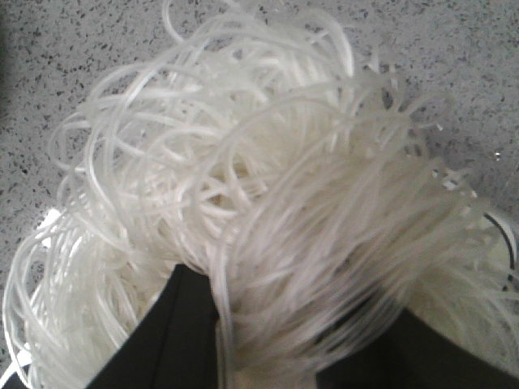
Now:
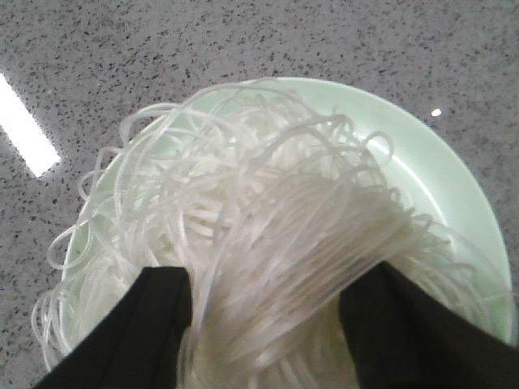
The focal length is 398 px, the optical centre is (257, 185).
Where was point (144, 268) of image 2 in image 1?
on the gripper
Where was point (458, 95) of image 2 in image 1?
out of view
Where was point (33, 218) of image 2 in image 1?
out of view
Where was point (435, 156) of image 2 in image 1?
out of view
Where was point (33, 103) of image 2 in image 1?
out of view
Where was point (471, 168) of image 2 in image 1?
out of view
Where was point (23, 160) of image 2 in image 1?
out of view
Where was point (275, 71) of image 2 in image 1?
out of view
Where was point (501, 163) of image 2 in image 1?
out of view
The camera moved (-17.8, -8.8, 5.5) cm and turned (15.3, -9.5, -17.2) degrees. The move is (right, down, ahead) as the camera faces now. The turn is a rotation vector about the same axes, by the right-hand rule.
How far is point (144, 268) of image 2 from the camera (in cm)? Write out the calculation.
In image 1: it moves with the camera, so can't triangulate
Depth ≈ 10.4 cm
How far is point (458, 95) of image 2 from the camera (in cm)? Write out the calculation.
In image 1: out of view, so can't triangulate
Depth ≈ 21.1 cm
